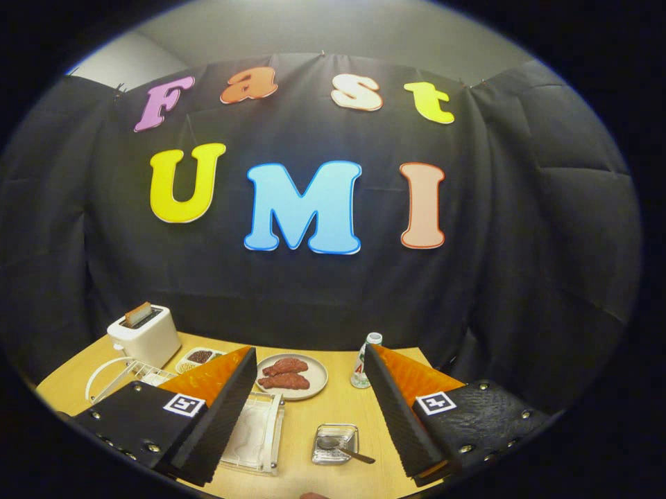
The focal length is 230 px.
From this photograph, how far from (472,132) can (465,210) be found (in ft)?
1.24

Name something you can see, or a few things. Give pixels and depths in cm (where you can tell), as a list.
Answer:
- dish rack (126, 374)
- plate (311, 377): 52.2 cm
- table (306, 477)
- small basket (334, 443)

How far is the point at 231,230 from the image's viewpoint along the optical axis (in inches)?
24.80

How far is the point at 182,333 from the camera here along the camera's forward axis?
63.9 cm

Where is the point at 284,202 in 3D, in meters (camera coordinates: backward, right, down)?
(-0.627, -0.138, -0.155)

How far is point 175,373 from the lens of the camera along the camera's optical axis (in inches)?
16.66

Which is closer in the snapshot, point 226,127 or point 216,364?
point 216,364

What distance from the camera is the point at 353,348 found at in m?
0.70

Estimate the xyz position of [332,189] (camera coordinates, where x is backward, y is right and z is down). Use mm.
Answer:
(-626, 1, -196)

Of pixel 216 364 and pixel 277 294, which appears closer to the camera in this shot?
pixel 216 364

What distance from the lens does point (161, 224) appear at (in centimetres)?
60.1

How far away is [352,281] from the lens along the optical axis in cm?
66.5

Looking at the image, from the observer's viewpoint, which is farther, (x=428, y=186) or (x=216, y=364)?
(x=428, y=186)

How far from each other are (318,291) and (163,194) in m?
0.64

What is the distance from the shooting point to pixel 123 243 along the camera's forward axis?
57.7 cm

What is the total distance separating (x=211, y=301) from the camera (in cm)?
64.7

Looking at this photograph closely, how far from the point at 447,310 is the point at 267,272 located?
0.65m

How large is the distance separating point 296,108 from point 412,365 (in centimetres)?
78.7
